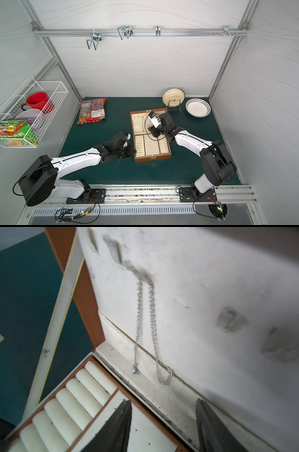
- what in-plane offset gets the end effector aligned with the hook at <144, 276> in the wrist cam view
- left 1.0 centimeters, then up 8.4 centimeters
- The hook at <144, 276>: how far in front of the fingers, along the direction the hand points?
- 2.4 centimeters
